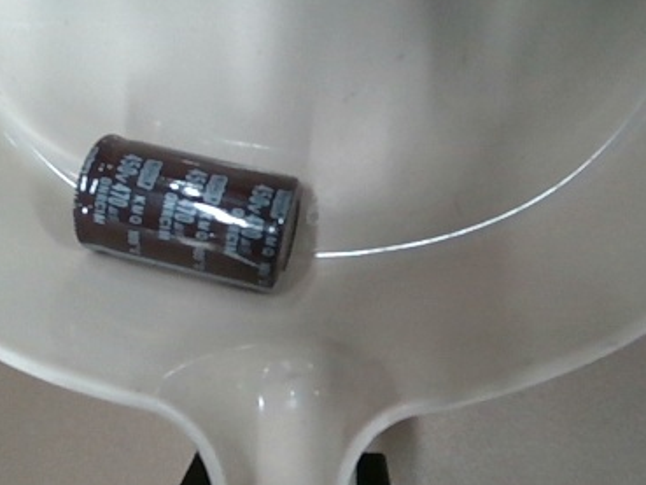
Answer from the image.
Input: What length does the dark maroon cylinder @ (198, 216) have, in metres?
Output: 0.055 metres.
